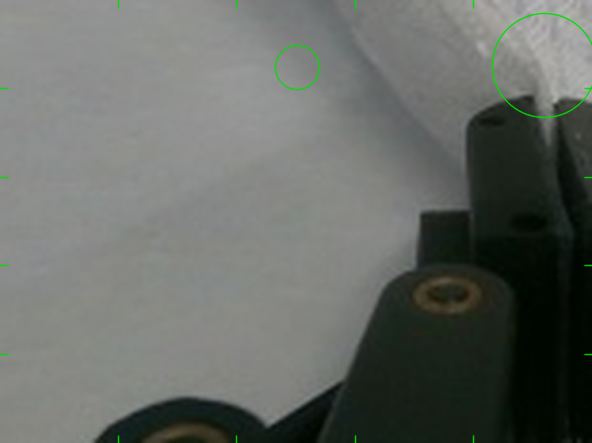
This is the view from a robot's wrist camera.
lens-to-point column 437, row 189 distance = 10.3 cm
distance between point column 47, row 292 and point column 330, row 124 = 4.2 cm
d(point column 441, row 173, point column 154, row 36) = 4.4 cm
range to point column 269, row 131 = 11.7 cm
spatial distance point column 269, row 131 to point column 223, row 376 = 3.3 cm
